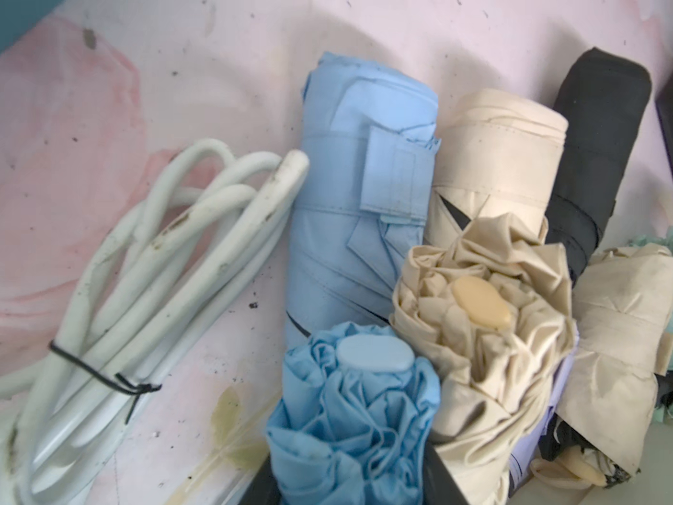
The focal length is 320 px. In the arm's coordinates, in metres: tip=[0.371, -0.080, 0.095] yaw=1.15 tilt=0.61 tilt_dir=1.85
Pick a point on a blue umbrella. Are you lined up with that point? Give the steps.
Blue umbrella: pixel (346, 438)
Spot straight below the gripper: (351, 462)
Gap right in the image ≈ -0.011 m
Gap up in the image ≈ 0.019 m
Image right, in the arm's axes = (cos(yaw), sin(yaw)) = (cos(1.15), sin(1.15)) = (0.408, 0.913)
Image up, in the arm's axes = (-sin(yaw), cos(yaw)) = (-0.913, 0.408)
Move = gap right × image right + gap up × image up = -0.011 × (0.408, 0.913) + 0.019 × (-0.913, 0.408) = (-0.022, -0.002) m
Goal = tip + move = (0.371, -0.080) + (-0.022, -0.002) = (0.349, -0.082) m
Length of the move = √((-0.022)² + (-0.002)²) = 0.022 m
Lined up (within 0.02 m)? 0.022 ≥ 0.02, so no
